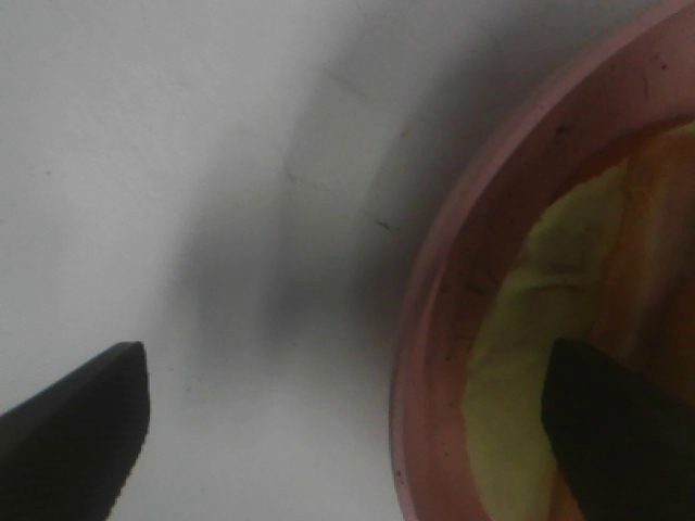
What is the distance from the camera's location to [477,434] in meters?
0.145

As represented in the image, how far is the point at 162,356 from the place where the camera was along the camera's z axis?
0.154m

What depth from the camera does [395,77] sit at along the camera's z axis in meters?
0.138

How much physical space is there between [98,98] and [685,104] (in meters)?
0.138

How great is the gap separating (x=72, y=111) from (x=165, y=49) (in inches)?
1.09

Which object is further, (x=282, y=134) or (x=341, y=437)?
(x=341, y=437)

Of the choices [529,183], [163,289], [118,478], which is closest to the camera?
[118,478]

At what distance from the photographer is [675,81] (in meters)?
0.123

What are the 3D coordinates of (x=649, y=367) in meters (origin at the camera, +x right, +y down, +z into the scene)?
(0.068, 0.029, 0.123)

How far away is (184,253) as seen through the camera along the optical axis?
0.481 feet

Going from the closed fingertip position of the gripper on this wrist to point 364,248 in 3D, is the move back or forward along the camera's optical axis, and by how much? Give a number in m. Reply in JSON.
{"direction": "forward", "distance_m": 0.030}

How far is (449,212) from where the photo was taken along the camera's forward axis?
143 mm

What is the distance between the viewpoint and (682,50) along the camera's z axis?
121 mm

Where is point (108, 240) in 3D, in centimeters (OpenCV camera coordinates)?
(-6.3, 0.0, 14.4)

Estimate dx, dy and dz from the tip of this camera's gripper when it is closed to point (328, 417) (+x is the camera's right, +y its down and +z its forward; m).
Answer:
(-0.006, 0.022, 0.044)

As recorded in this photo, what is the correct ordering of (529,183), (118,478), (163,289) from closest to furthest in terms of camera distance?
(118,478) < (529,183) < (163,289)

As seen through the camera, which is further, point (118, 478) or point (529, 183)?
point (529, 183)

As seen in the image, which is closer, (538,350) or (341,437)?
(538,350)

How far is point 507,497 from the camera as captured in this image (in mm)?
149

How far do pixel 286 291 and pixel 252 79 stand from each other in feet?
0.187

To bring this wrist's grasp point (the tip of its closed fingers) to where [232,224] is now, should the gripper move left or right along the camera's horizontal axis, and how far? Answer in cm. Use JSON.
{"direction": "left", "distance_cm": 3.1}

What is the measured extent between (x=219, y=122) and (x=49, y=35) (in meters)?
0.043

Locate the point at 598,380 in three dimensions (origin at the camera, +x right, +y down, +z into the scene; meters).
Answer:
(0.046, 0.026, 0.099)

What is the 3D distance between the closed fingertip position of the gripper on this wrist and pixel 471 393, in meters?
0.040

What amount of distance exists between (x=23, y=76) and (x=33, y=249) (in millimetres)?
43

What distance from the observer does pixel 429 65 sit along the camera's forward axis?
0.452 feet

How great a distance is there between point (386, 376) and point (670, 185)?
9.0 centimetres
